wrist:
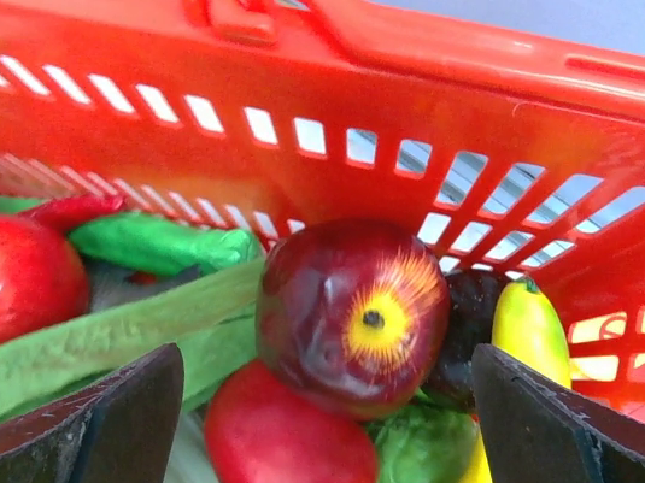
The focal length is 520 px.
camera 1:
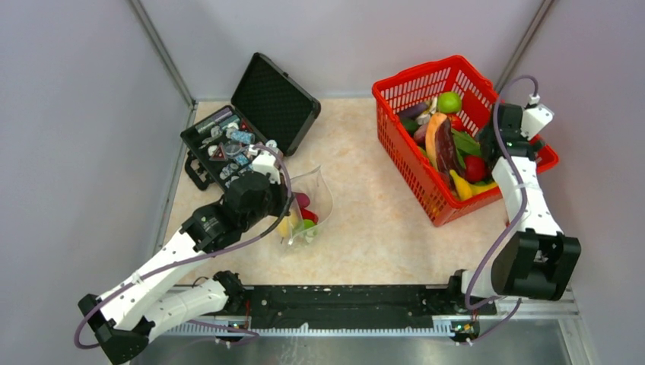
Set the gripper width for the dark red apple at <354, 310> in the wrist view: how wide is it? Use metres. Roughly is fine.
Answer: 0.07
